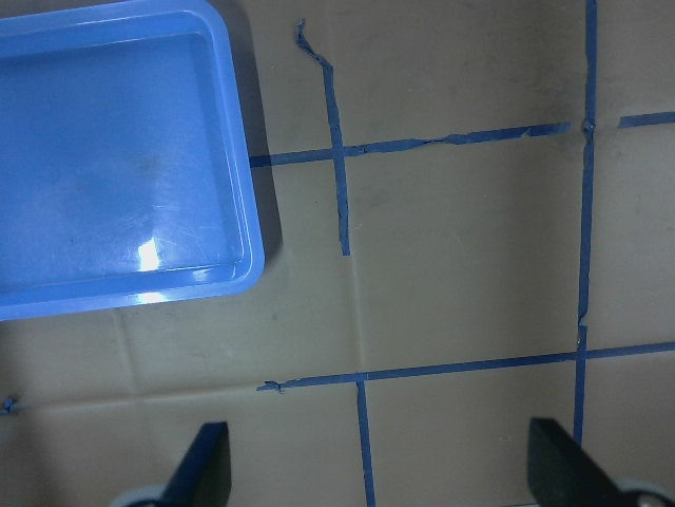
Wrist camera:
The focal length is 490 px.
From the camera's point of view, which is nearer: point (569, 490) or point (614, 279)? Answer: I'd say point (569, 490).
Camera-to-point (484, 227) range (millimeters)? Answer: I'd say 485 millimeters.
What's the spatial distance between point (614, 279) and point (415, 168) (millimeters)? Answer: Just about 238 millimeters.
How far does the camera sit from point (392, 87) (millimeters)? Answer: About 449 millimeters from the camera.
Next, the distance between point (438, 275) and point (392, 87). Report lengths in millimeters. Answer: Estimated: 189 millimeters.
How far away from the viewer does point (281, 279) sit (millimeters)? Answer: 499 millimeters from the camera.
